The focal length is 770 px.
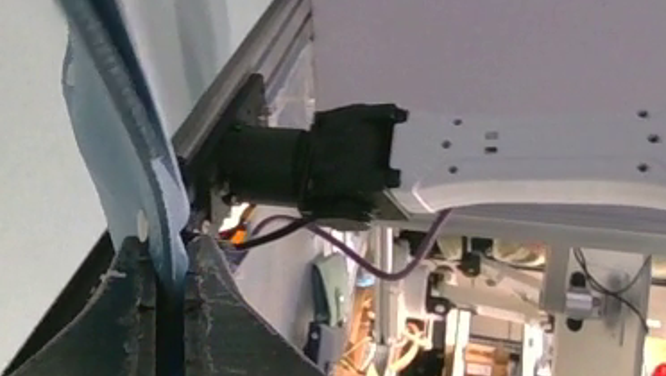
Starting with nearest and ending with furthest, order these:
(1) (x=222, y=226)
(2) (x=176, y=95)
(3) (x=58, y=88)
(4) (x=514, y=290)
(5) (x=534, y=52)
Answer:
(3) (x=58, y=88) < (2) (x=176, y=95) < (1) (x=222, y=226) < (5) (x=534, y=52) < (4) (x=514, y=290)

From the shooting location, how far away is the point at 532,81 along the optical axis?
0.860 m

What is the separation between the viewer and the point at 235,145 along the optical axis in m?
0.603

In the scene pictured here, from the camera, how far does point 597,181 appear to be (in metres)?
0.496

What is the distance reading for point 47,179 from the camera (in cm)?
37.4

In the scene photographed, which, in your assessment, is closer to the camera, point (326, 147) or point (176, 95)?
point (176, 95)

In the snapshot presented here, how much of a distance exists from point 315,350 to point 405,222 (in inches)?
16.07

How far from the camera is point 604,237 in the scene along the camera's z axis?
0.820 m

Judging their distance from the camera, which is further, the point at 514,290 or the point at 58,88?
the point at 514,290

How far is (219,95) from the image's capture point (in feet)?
1.983

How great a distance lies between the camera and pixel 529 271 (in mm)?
1535

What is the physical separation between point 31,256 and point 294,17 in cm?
49.2

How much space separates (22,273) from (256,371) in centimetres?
31.0

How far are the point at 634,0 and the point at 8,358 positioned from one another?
0.671 meters

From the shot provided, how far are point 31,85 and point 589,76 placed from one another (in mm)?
636

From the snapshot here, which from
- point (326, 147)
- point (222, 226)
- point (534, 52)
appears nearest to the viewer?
point (326, 147)

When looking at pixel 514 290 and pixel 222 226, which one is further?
pixel 514 290

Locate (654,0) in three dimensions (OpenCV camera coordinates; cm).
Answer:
(29.6, -17.8, 78.6)

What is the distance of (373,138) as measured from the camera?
1.838 feet

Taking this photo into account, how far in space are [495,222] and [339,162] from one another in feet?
0.964

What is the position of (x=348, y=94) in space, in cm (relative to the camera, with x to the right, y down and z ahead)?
(1.4, -11.1, 91.7)

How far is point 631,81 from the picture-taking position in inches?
32.94

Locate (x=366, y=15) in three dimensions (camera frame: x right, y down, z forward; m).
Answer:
(0.032, -0.189, 0.855)
